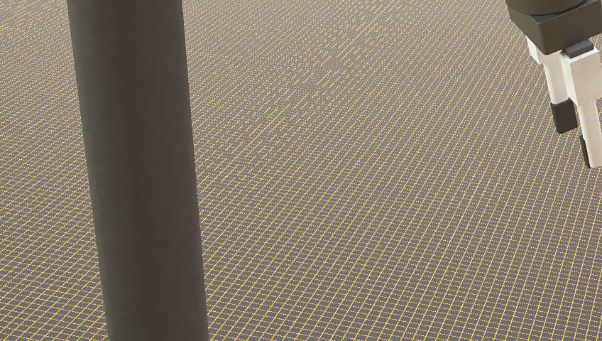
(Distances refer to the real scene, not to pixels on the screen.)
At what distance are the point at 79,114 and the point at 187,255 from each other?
1.280m

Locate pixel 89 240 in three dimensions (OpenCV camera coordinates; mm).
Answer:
(-255, 84, 1589)

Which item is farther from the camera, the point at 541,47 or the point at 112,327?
the point at 541,47

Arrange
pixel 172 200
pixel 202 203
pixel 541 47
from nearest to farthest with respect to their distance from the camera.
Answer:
pixel 172 200 → pixel 541 47 → pixel 202 203

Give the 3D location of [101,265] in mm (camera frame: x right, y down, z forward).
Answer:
(-113, 54, 750)

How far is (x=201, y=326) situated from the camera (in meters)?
0.773

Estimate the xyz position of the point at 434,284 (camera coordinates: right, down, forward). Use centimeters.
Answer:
(15.4, 13.2, 152.5)

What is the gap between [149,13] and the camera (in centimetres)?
66.7

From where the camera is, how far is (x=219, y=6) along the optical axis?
2.578 meters

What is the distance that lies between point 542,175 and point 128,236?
1.206 metres

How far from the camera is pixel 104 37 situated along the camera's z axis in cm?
67.0

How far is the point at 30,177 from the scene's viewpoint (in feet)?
5.768

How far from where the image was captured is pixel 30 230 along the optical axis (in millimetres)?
1607

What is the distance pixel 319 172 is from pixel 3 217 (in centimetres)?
43.9

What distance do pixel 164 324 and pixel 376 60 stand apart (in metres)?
1.596

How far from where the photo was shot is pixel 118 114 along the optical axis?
0.689 m

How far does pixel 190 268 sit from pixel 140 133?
9.5 centimetres

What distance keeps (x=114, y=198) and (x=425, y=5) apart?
2.008 m

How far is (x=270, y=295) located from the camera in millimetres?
1480

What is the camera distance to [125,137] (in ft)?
2.281

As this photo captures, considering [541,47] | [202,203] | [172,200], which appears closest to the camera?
[172,200]

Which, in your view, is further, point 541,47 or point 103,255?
point 541,47
